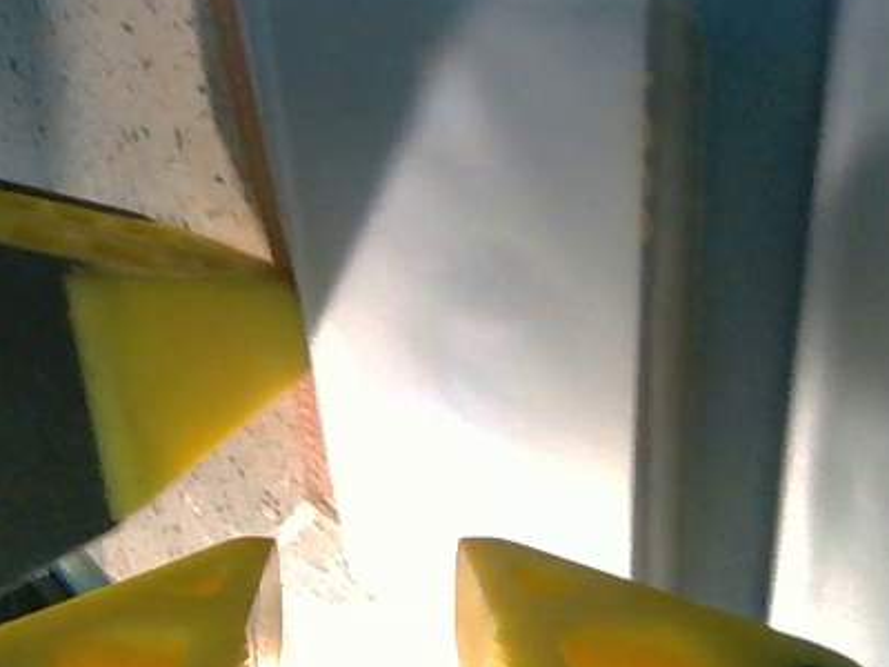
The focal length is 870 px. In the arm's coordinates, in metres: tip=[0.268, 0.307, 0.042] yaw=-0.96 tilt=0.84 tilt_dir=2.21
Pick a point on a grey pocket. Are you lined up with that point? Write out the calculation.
Grey pocket: pixel (485, 227)
Spot straight below the gripper: (482, 498)
Error right in the image ≈ -0.001 m
Error up in the image ≈ 0.035 m
Image right, in the arm's axes = (cos(yaw), sin(yaw)) = (cos(-0.96), sin(-0.96)) = (0.574, -0.819)
Image up, in the arm's axes = (-sin(yaw), cos(yaw)) = (0.819, 0.574)
Move = error right · image right + error up · image up = -0.001 · (0.574, -0.819) + 0.035 · (0.819, 0.574) = (0.028, 0.021) m
New position = tip + move = (0.268, 0.307) + (0.028, 0.021) = (0.296, 0.328) m
Distance to move = √(0.028² + 0.021²) = 0.035 m
Lined up (within 0.02 m)? 0.035 ≥ 0.02, so no
